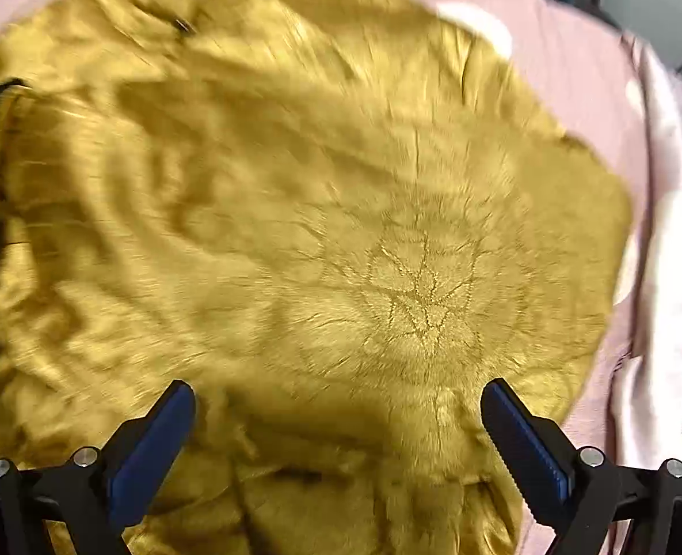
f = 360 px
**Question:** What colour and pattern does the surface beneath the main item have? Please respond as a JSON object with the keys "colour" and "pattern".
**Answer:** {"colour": "pink", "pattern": "white spots"}

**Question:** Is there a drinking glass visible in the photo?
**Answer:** No, there is no drinking glass visible in the photo.

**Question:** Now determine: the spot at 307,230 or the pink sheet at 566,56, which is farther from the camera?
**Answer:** The pink sheet.

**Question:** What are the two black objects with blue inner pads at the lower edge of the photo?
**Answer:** They are the fingers of a gripper.

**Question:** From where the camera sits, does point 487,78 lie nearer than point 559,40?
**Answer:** Yes.

